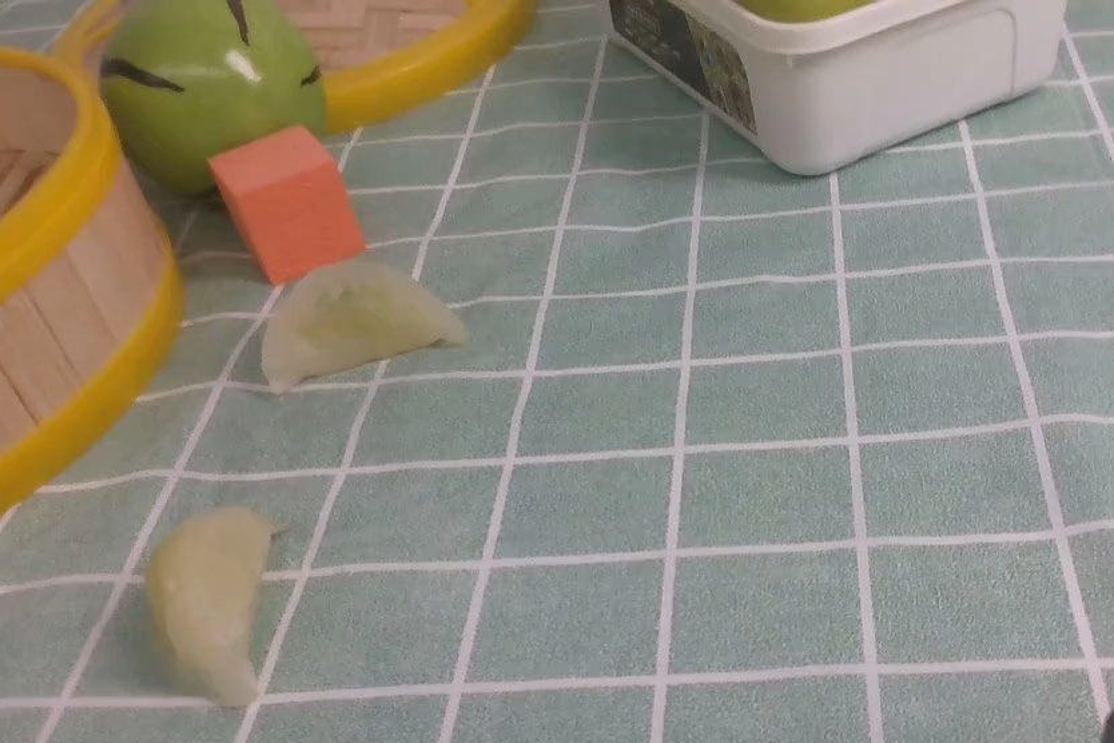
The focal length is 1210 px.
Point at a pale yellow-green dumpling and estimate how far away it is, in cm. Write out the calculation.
Position in the image: (214, 552)
Edges: (193, 691), (218, 509)
Size in the image = √((218 − 193)² + (691 − 509)²) = 184 px
True size ≈ 4.6 cm
Distance from the camera = focal length × true size / size in the image = 1210 × 4.6 / 184 = 30.2 cm
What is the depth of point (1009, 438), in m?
0.323
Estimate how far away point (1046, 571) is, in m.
0.288
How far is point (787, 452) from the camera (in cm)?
32.9
